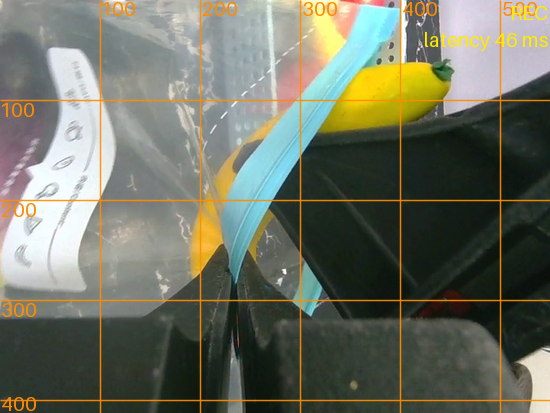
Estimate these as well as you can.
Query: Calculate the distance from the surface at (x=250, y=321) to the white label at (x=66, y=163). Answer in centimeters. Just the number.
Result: 27.4
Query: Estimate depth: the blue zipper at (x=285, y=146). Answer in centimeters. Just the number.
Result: 11.7
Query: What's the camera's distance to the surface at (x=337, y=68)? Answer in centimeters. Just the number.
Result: 12.5
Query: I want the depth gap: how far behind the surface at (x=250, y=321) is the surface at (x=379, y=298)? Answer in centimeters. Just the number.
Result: 3.6
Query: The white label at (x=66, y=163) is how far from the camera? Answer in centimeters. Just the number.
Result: 28.7
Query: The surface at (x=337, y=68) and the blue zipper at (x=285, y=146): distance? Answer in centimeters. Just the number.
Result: 3.3
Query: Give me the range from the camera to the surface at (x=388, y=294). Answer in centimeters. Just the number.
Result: 11.1
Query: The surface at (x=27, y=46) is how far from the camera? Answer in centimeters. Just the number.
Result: 26.3
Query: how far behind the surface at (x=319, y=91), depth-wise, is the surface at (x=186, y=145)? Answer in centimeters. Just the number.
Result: 23.8
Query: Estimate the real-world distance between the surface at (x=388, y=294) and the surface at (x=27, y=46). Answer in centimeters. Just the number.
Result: 30.5
